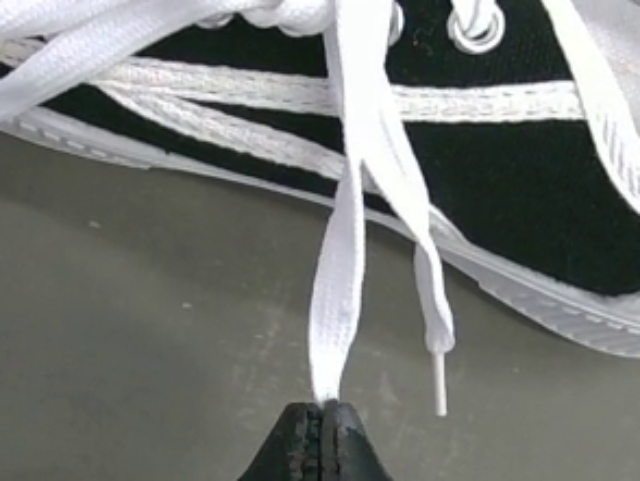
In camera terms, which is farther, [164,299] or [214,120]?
[164,299]

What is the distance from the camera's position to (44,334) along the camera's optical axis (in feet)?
0.619

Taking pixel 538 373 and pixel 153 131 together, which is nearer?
pixel 153 131

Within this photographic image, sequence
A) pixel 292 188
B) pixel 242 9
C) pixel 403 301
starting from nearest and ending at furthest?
1. pixel 242 9
2. pixel 292 188
3. pixel 403 301

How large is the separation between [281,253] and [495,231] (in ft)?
0.206

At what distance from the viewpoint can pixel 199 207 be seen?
0.657 feet

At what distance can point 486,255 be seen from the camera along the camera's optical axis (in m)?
0.172

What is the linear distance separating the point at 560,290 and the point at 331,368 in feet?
0.203

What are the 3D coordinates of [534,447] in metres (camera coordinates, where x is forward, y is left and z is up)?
(0.222, -0.057, -0.055)

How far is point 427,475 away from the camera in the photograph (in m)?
0.213

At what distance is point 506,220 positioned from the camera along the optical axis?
155 mm

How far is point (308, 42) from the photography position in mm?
143

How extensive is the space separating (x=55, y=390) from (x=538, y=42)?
12.5 centimetres

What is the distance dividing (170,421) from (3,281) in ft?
0.160

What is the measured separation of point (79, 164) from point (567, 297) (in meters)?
0.111

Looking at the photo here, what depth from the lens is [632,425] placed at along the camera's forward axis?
0.757ft

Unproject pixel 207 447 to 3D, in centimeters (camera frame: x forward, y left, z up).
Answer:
(19.7, 2.7, -4.9)

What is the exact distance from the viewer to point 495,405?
8.62 inches

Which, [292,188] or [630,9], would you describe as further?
[630,9]

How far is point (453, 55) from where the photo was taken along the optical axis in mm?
137

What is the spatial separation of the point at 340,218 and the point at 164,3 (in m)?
0.044

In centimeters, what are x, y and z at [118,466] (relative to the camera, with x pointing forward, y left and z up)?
(19.1, 4.6, -5.2)

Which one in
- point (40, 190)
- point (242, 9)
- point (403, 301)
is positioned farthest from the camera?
point (403, 301)
